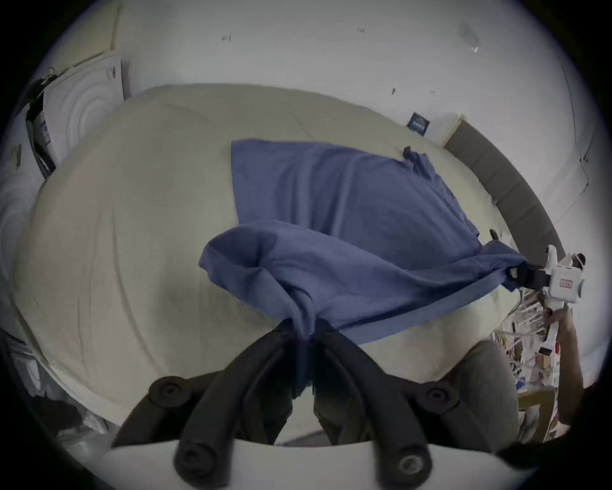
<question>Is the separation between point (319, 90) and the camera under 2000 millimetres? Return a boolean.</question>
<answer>true</answer>
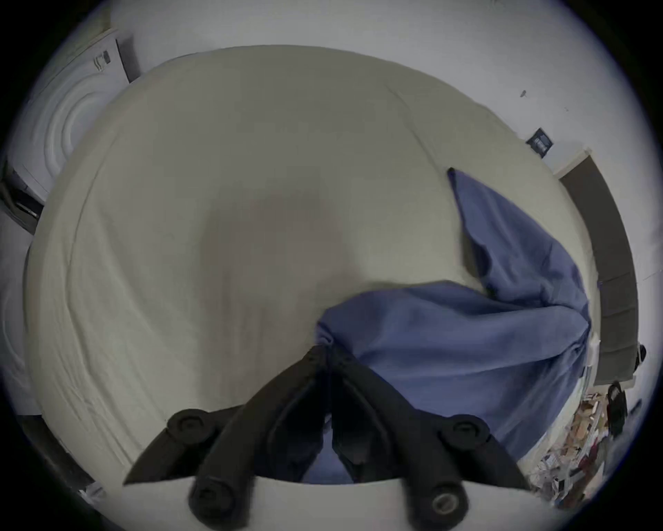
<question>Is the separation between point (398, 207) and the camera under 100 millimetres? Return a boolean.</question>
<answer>false</answer>
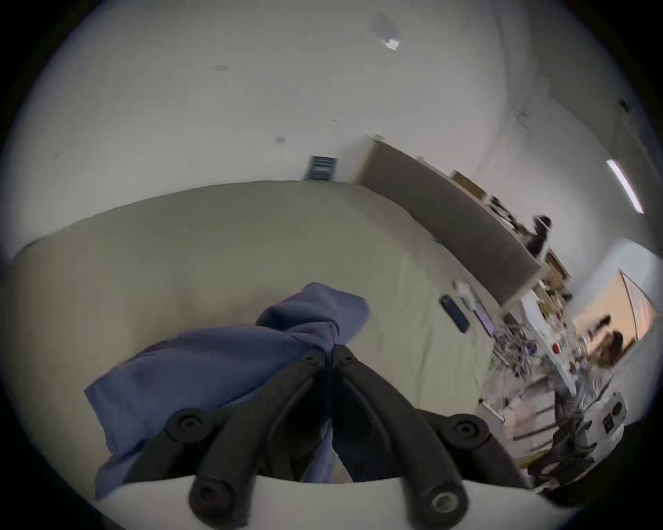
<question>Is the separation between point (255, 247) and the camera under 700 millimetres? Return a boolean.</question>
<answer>true</answer>
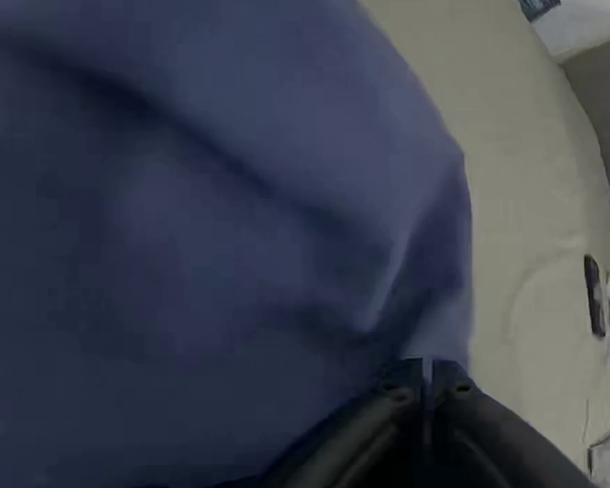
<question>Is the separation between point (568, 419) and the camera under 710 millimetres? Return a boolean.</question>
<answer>true</answer>
